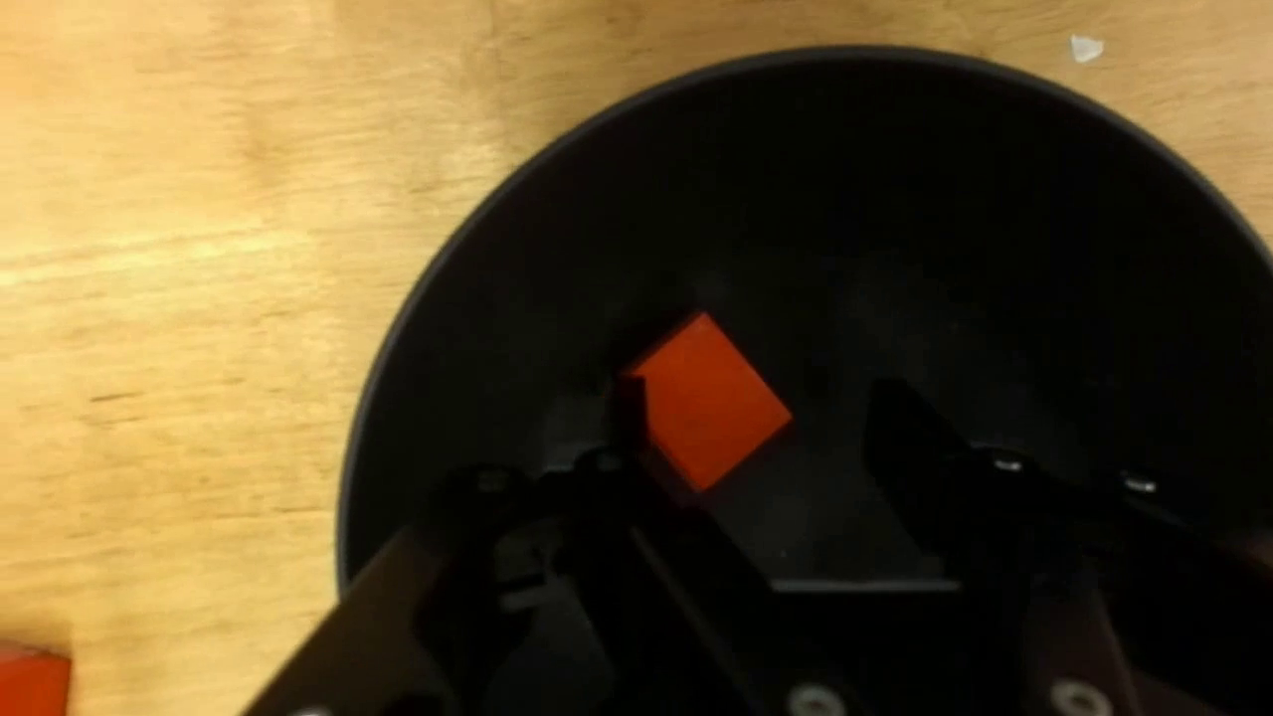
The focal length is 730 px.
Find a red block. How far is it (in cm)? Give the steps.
Location: (708, 404)
Edges: (655, 348), (746, 457)
Span in the image = √((746 - 655)² + (457 - 348)²) = 142 px
Actual span ≈ 3.3 cm
Distance = focal length · actual span / span in the image = 730 · 3.3 / 142 = 17.0 cm
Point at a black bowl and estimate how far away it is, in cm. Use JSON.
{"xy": [845, 179], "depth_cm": 14.8}
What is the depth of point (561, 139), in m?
0.114
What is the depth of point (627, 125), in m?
0.118
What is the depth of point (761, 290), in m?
0.178
